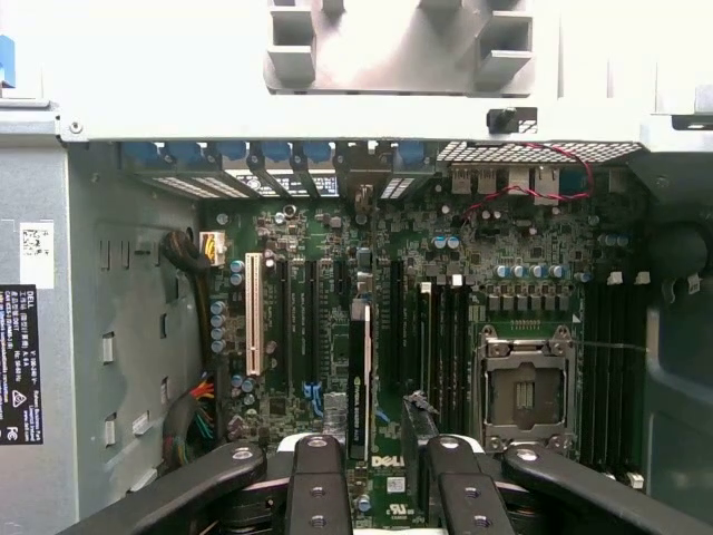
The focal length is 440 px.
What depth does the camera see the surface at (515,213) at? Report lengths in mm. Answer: 318 millimeters
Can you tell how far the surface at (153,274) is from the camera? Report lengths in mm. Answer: 246 millimeters
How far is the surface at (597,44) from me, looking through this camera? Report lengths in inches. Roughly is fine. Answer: 13 inches
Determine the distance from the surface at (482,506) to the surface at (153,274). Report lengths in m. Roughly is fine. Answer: 0.22 meters
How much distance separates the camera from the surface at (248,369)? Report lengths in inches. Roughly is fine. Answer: 12 inches
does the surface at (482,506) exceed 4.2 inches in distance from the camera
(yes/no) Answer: no
